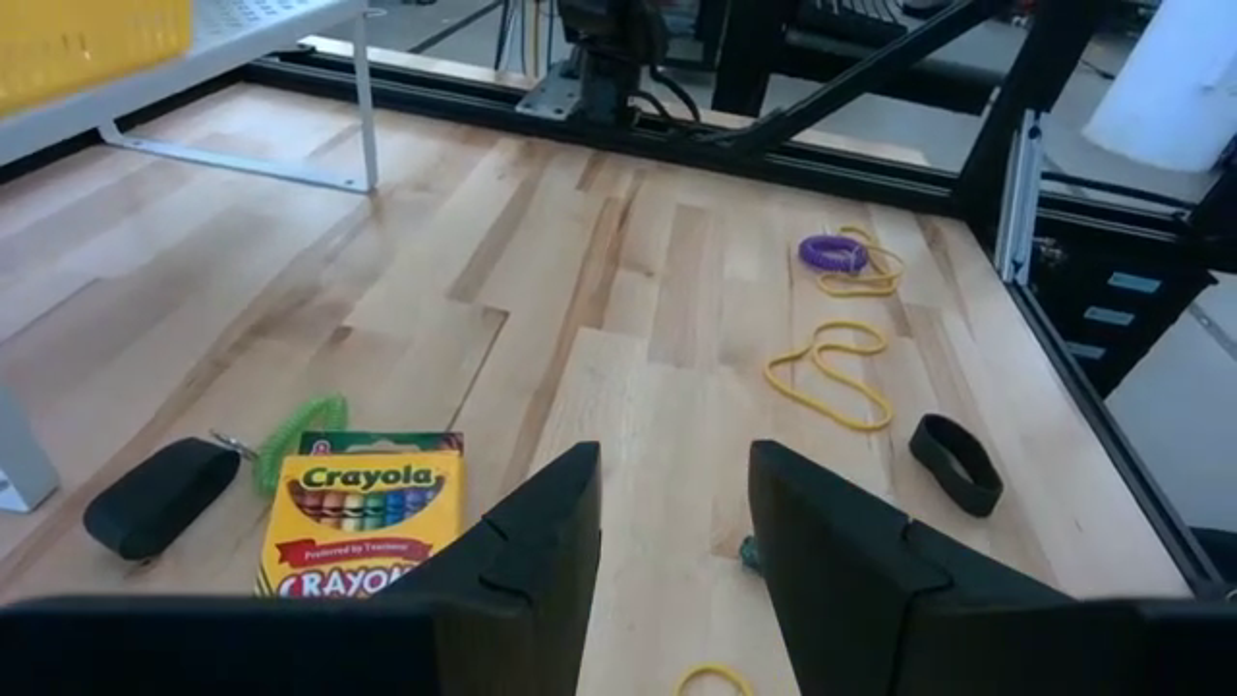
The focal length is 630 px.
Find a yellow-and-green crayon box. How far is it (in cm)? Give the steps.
Position in the image: (368, 509)
Opposite edges: (269, 523), (460, 523)
Size in the image = 460 - 269 = 191 px
Physical size ≈ 7.1 cm
Distance = focal length · physical size / size in the image = 630 · 7.1 / 191 = 23.4 cm
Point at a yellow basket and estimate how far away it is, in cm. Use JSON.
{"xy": [74, 41], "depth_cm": 22.0}
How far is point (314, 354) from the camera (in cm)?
33.4
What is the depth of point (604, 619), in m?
0.243
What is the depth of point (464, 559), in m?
0.064
